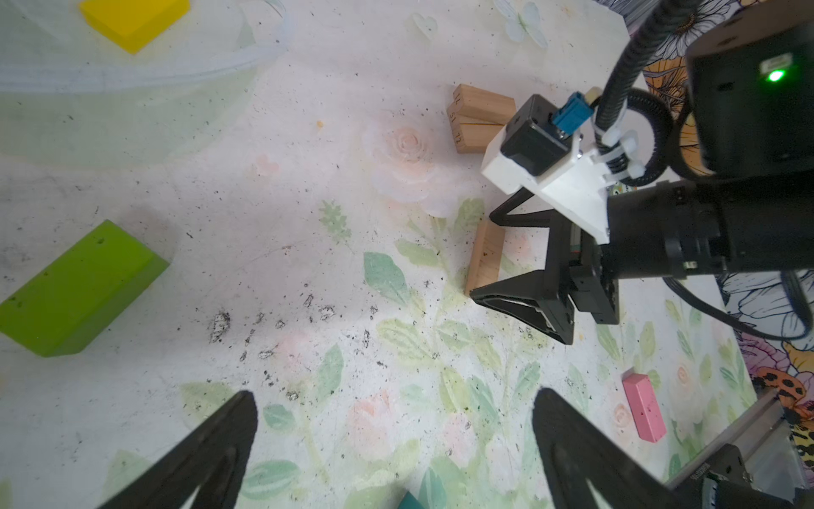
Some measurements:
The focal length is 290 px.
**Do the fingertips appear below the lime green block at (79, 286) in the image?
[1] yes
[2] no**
[1]

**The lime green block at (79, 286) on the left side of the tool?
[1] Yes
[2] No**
[1]

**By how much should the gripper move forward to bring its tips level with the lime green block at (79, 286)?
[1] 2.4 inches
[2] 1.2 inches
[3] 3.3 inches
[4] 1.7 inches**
[1]

